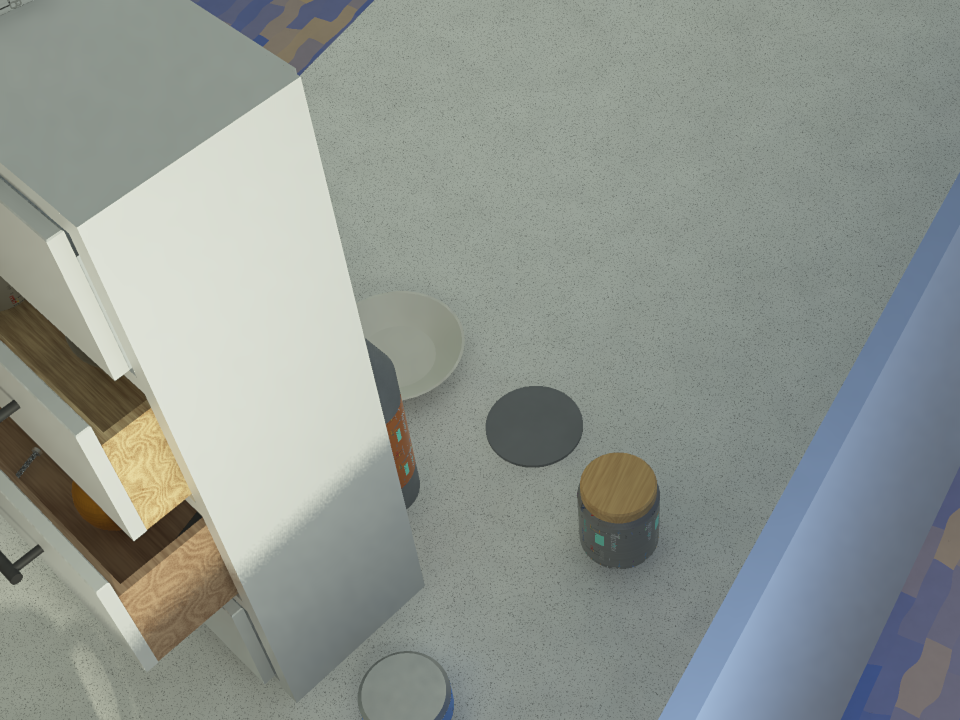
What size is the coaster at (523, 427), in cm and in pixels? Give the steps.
Real size: about 10.2 cm
Endpoints: (485, 427), (582, 427)
Apparent size = 582 - 485 = 97 px
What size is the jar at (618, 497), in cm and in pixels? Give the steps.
Real size: about 11.5 cm
Endpoints: (618, 452), (618, 568)
Apparent size = 568 - 452 = 116 px
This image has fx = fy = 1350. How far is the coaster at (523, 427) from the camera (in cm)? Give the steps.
Depth = focal length * real size / apparent size = 1350 * 10.2 / 97 = 142.0 cm
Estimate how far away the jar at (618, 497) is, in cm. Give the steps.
Depth = focal length * real size / apparent size = 1350 * 11.5 / 116 = 133.8 cm
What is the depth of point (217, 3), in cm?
350.3
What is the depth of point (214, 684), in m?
1.268
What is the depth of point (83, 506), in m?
1.135
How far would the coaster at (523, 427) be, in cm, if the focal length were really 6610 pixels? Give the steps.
Depth = focal length * real size / apparent size = 6610 * 10.2 / 97 = 695.1 cm
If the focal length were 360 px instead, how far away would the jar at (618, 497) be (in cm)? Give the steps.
Depth = focal length * real size / apparent size = 360 * 11.5 / 116 = 35.7 cm
